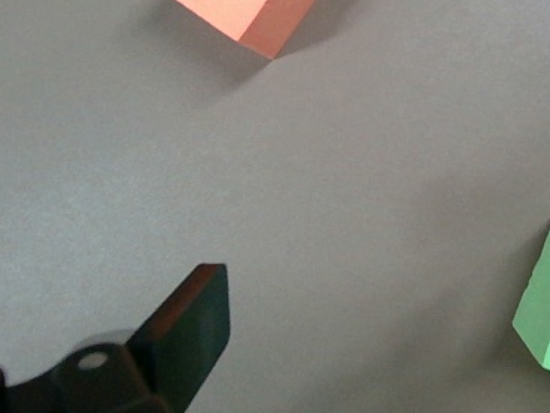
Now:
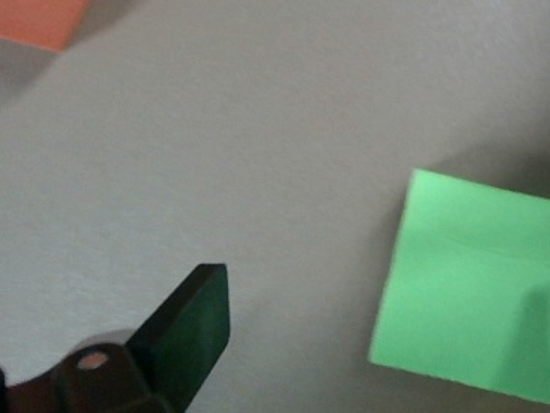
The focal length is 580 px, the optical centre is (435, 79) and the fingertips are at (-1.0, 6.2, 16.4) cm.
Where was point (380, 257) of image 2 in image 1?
[523, 271]
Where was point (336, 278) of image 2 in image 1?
[479, 285]
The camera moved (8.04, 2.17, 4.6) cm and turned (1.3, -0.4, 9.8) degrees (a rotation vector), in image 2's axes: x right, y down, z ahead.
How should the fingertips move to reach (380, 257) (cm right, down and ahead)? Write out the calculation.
Same point in image 1: (523, 271)
Lens distortion: small
Corrected for the turn = (523, 271) rotated by (-1.3, 0.4, -9.8) degrees = (561, 268)
Parallax in x = 561 - 380 = 181 px
Pixels from centre = 561 - 435 = 126 px
Depth = (focal length * move right - pixels from centre * move ahead) / parallax = (580 * 8.04 - 126 * 4.6) / 181 = (4663.2 - 579.6) / 181 = 4083.6 / 181 = 22.6 cm
Right of the camera = (x - centre x) * depth / focal length = (380 - 435) * 22.6 / 580 = -2.1 cm
Down from the camera = (y - centre y) * depth / focal length = (257 - 79) * 22.6 / 580 = 6.9 cm
Offset = (right, down, depth) - fingertips = (-2.1, 6.9, 22.6) - (-1.0, 6.2, 16.4) = (-1.1, 0.7, 6.2) cm
Between the fingers? no
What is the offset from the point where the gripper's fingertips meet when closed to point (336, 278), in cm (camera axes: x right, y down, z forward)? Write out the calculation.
Same point in image 1: (479, 285)
Lens distortion: small
Corrected for the turn = (479, 285) rotated by (-1.3, 0.4, -9.8) degrees = (519, 289)
Parallax in x = 519 - 336 = 183 px
Pixels from centre = 519 - 435 = 84 px
Depth = (focal length * move right - pixels from centre * move ahead) / parallax = (580 * 8.04 - 84 * 4.6) / 183 = (4663.2 - 386.4) / 183 = 4276.8 / 183 = 23.4 cm
Right of the camera = (x - centre x) * depth / focal length = (336 - 435) * 23.4 / 580 = -4.0 cm
Down from the camera = (y - centre y) * depth / focal length = (278 - 79) * 23.4 / 580 = 8.0 cm
Offset = (right, down, depth) - fingertips = (-4.0, 8.0, 23.4) - (-1.0, 6.2, 16.4) = (-3.0, 1.8, 7.0) cm
Between the fingers? no
